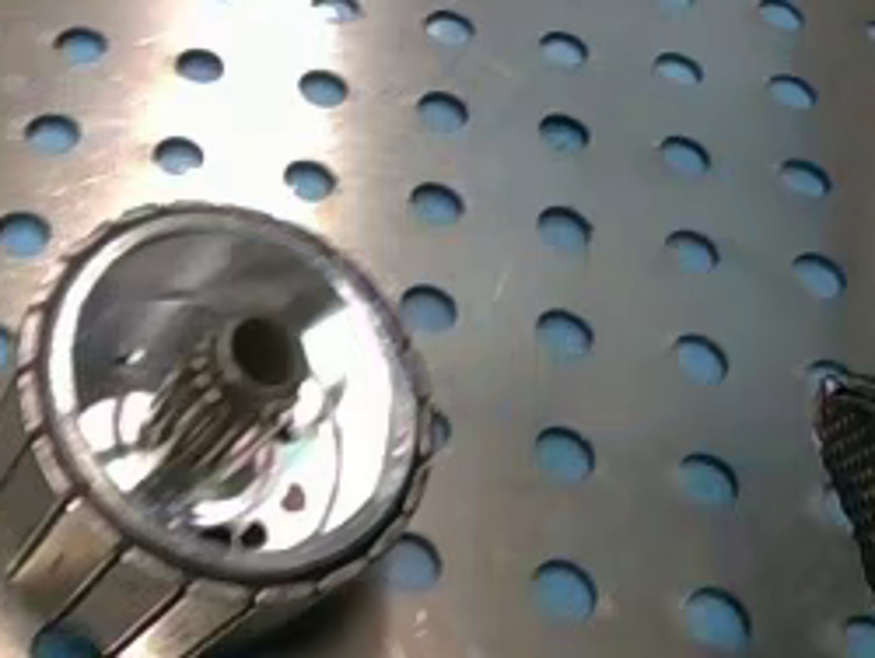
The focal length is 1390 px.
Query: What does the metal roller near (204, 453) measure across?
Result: 1.4 inches
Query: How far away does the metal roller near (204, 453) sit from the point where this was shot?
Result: 4.4 inches
